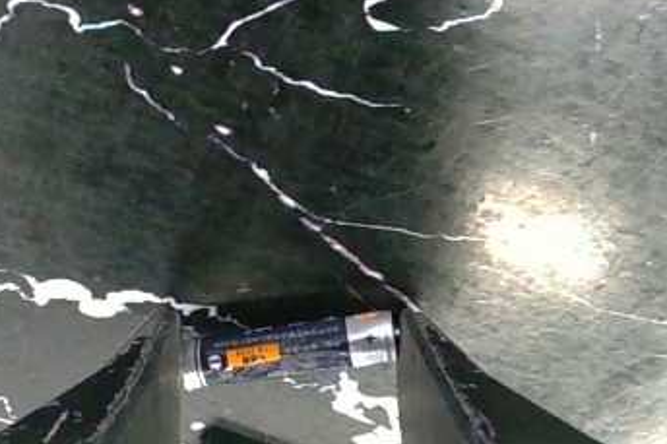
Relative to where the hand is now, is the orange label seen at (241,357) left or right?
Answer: Left
